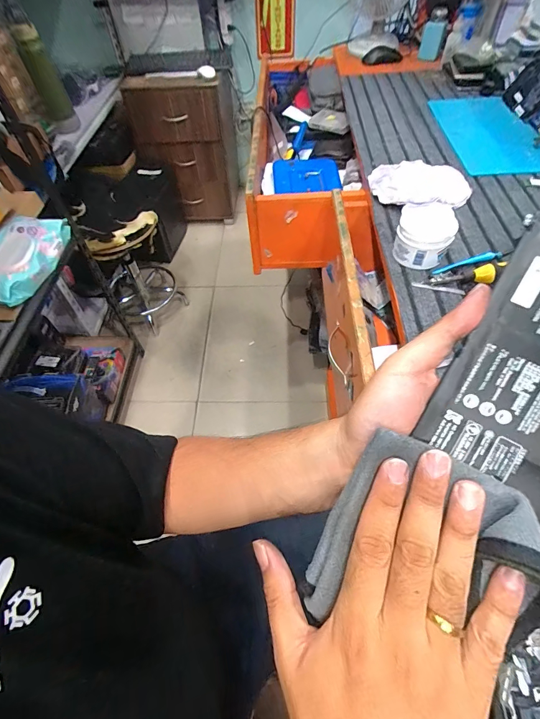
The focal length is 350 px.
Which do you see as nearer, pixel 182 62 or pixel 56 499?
pixel 56 499

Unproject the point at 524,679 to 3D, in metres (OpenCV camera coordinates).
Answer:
(0.182, 0.229, 0.248)

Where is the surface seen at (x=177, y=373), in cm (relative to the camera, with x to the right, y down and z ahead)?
(-37.0, 5.7, 136.7)

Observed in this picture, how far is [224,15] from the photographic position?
146.7 centimetres

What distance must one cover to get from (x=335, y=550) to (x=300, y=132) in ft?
3.798

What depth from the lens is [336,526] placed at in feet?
0.661

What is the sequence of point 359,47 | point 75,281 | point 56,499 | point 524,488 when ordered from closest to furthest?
point 524,488 < point 56,499 < point 359,47 < point 75,281

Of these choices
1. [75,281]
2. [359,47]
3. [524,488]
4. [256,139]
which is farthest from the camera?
[75,281]

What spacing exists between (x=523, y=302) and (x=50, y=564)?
0.322 metres

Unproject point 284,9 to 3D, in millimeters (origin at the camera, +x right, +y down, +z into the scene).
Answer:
(63, -1547, 1550)

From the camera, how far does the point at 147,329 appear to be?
1.497 meters

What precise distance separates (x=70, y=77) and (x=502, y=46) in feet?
4.817

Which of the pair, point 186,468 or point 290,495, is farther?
point 186,468

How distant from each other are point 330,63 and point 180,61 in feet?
2.386

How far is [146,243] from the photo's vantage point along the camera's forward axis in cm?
119.7

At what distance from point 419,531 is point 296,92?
1.467m

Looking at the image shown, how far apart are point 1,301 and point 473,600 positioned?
886 millimetres

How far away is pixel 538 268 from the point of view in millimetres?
197

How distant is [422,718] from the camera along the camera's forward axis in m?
0.160

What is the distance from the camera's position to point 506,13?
2.883ft

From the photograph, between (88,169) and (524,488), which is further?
(88,169)

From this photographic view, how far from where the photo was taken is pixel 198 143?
5.444 feet

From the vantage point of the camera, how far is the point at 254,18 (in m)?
1.547
